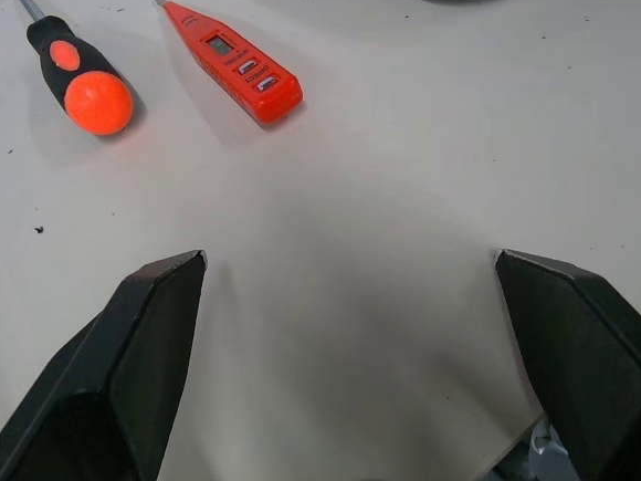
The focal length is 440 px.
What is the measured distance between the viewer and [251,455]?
0.310 ft

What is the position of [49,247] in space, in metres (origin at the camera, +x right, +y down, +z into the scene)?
(-0.088, 0.002, 0.140)

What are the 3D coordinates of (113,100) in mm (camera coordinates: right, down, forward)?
(-71, -48, 148)

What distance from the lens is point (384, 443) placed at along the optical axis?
9.2 cm

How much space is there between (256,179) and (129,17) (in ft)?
0.417

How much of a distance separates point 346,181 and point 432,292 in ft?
0.138

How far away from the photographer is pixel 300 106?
0.151 m

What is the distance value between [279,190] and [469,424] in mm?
81

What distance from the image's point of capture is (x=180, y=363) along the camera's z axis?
83mm

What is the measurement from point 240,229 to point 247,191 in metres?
0.015

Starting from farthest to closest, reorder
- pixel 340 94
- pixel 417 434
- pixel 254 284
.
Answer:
pixel 340 94
pixel 254 284
pixel 417 434

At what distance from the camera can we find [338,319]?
0.348 feet

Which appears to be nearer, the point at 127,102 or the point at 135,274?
the point at 135,274

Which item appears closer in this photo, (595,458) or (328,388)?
(595,458)

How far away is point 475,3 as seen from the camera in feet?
0.515

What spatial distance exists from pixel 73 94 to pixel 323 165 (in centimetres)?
8.8

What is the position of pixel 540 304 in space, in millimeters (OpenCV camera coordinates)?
(42, 12, 82)

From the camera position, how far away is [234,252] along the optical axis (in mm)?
122

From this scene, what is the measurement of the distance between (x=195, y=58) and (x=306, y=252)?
0.337 feet

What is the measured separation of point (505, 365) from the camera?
0.096 meters

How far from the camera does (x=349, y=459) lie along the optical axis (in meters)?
0.091

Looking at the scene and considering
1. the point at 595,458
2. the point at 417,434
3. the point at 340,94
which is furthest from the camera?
the point at 340,94

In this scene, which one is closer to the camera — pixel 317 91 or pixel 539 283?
pixel 539 283
